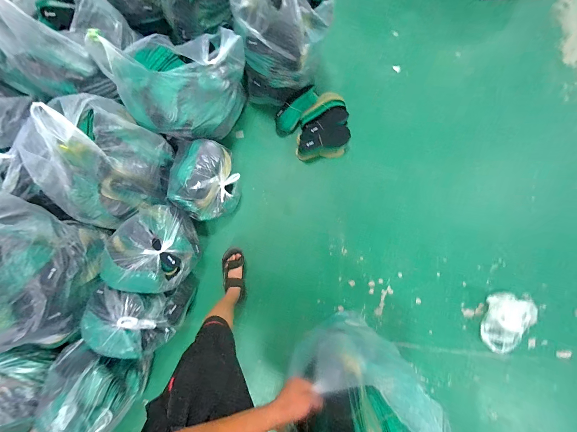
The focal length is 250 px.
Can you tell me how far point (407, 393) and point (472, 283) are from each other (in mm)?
853

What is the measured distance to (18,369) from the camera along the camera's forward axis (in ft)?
3.468

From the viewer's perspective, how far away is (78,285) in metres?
1.040

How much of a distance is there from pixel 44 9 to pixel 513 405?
2767 millimetres

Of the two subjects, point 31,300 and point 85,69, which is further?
point 85,69

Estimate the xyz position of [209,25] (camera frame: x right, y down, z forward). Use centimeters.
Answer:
(-39.6, -95.8, 124.7)

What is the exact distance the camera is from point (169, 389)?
51.8 centimetres

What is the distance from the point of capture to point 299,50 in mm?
1152

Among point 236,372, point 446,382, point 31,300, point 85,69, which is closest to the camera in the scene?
point 236,372

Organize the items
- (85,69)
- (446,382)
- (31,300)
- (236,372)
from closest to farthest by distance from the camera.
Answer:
(236,372)
(31,300)
(85,69)
(446,382)

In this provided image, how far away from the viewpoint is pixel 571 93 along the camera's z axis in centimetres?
165.6

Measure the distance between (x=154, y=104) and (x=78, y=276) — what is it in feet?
2.599

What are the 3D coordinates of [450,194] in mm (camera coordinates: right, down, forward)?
(957, -127, 1469)

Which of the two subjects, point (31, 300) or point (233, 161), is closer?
point (31, 300)

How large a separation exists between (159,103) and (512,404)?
83.86 inches

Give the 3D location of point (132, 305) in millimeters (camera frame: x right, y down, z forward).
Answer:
(-610, 353, 972)

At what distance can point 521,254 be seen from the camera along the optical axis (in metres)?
1.368

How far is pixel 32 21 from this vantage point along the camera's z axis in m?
0.905

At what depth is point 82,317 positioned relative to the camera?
3.488 ft

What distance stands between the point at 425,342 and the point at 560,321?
758mm

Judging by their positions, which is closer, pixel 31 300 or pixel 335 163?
pixel 31 300

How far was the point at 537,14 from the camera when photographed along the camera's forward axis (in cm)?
155.0

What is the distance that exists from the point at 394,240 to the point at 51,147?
1.614 metres
